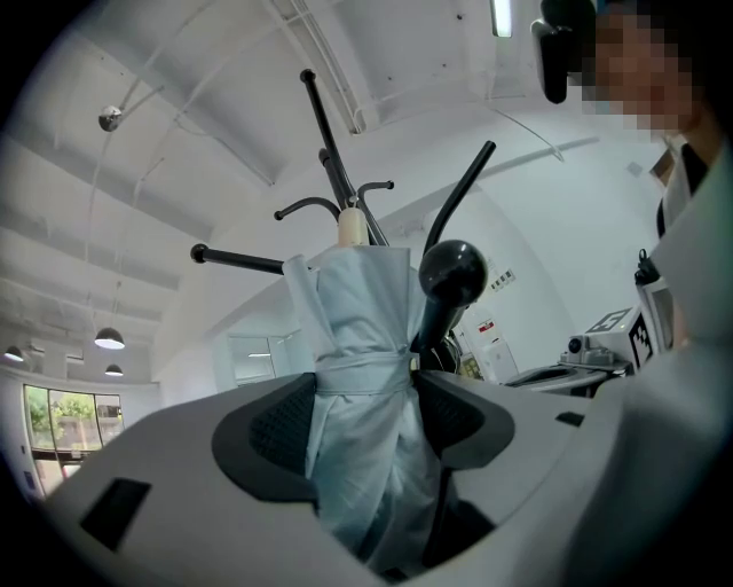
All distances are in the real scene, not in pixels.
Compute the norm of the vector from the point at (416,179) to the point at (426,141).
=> 54.9 centimetres
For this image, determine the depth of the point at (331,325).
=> 9.7 centimetres
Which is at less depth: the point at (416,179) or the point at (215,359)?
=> The point at (416,179)
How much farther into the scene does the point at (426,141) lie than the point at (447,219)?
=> 109.1 centimetres
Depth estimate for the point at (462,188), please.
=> 15.4 centimetres
